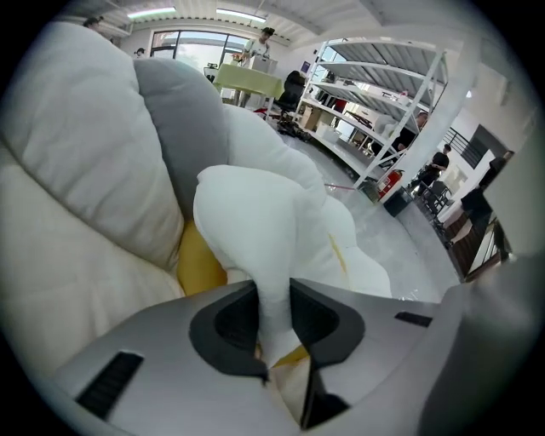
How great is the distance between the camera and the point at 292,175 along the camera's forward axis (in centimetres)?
36.3

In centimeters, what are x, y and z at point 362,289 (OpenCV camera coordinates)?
(23.0, 18.6, 26.4)

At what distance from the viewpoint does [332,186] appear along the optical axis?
1.088 metres

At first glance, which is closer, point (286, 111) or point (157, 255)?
point (157, 255)

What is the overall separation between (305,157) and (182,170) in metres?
0.368

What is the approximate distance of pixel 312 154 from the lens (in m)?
1.562

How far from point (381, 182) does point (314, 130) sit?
145.6 cm

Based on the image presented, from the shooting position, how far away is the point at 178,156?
16.9 centimetres

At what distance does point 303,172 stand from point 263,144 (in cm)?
14.7

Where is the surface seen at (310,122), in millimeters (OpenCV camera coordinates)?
(648, -1623, 1848)

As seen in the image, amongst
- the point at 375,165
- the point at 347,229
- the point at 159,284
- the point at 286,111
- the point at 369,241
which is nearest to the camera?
the point at 159,284

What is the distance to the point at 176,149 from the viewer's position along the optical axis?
0.535ft

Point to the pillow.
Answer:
[255, 229]

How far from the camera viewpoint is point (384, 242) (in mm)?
827

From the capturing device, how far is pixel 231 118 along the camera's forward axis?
269mm

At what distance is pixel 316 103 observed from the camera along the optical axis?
163.0cm

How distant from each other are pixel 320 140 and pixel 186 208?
2.077 meters

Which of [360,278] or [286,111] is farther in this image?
[286,111]
